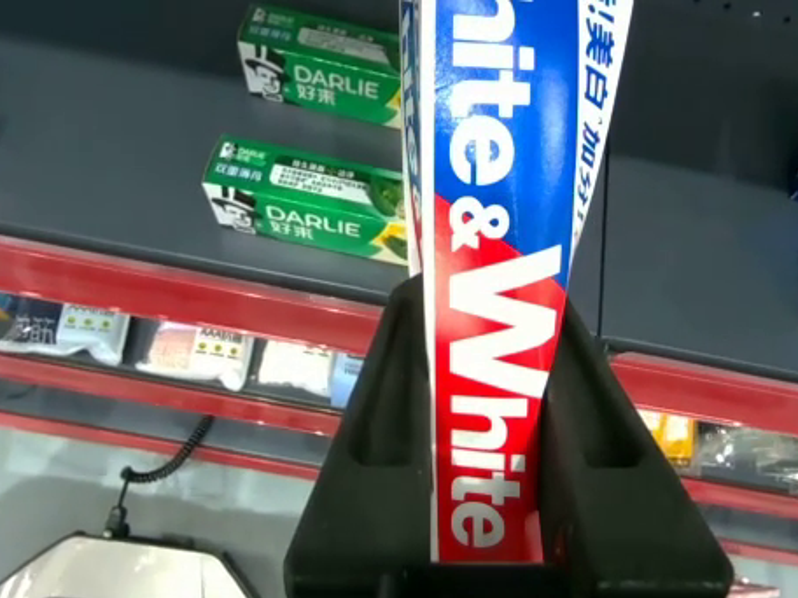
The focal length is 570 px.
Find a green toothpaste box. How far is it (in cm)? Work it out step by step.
Location: (301, 198)
Opposite edges: (299, 242), (317, 156)
Span in pixels = √((317 - 299)² + (242 - 156)²) = 88 px
Physical span ≈ 5.1 cm
Distance from the camera = focal length × physical span / span in pixels = 570 × 5.1 / 88 = 33.0 cm
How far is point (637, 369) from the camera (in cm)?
34.1
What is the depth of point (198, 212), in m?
0.346
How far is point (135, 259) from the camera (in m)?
0.331
